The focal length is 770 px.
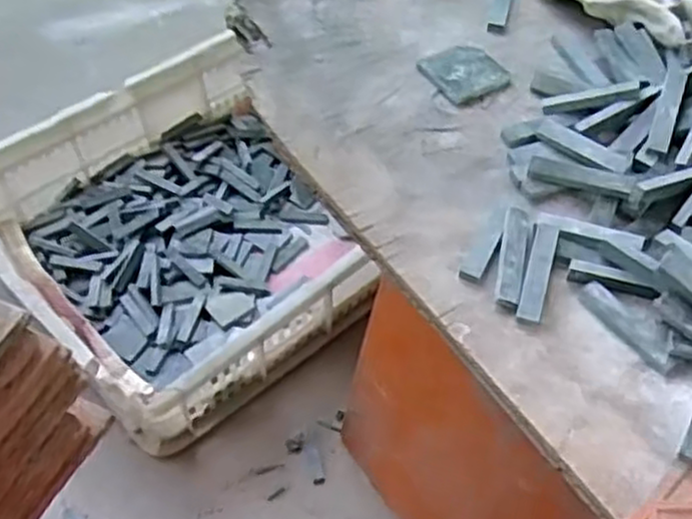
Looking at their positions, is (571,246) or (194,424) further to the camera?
(194,424)

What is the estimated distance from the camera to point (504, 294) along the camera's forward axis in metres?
0.418

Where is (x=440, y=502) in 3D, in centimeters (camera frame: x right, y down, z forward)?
(8.6, 22.2, 70.7)

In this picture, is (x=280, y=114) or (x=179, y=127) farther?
(x=179, y=127)

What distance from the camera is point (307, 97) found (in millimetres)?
506

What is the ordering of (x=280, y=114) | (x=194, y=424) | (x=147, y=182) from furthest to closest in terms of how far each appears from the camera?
(x=147, y=182), (x=194, y=424), (x=280, y=114)

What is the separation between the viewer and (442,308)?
0.422 metres

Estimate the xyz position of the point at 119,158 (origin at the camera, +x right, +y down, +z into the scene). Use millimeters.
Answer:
(-270, -121, 949)

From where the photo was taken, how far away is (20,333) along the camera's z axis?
414 millimetres

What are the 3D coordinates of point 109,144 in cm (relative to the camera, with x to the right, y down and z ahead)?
(-27.6, -13.5, 93.0)

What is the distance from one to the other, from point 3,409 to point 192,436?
43.0 cm

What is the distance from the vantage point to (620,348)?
406 mm

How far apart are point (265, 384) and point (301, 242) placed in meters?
0.185

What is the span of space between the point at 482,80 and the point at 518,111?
33 millimetres

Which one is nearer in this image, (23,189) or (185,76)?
(23,189)

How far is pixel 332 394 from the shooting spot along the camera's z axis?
885mm

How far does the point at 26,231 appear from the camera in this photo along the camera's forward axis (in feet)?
2.922

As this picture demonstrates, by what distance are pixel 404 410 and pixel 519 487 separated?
0.155 m

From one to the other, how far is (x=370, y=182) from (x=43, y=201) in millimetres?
562

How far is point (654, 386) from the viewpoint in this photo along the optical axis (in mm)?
397

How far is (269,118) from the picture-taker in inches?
19.56

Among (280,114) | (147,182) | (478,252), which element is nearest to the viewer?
(478,252)

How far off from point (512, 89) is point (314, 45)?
5.39 inches
